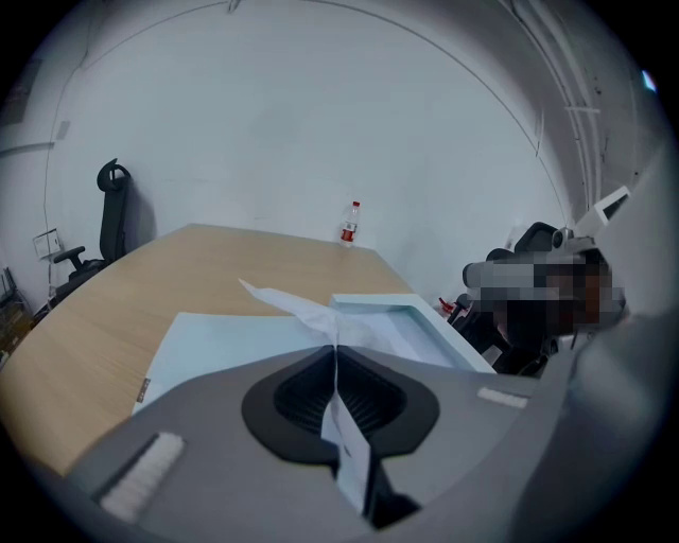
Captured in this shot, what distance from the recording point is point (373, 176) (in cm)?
71.5

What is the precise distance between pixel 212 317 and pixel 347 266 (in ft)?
1.508

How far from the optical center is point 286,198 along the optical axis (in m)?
0.698

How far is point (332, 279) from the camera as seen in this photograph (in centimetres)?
49.1

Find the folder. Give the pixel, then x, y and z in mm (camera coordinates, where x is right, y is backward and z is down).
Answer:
(213,338), at (-201, -211, 113)

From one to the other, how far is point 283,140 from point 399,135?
1.818 ft

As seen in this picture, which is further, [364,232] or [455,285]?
[455,285]

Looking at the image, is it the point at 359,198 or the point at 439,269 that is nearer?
the point at 359,198

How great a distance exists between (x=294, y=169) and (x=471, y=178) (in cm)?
109.6

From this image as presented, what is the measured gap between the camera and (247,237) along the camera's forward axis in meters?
0.635

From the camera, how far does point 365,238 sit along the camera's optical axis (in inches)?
34.06

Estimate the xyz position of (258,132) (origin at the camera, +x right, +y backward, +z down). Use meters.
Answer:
(-0.343, -0.526, -0.601)

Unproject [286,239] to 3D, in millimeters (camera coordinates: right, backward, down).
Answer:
(-233, -719, -143)

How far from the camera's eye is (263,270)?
0.438m

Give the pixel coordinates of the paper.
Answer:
(302, 310)

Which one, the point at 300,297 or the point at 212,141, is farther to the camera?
the point at 212,141

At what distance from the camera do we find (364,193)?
749mm

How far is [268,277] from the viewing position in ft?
1.368

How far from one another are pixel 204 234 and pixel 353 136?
0.792m
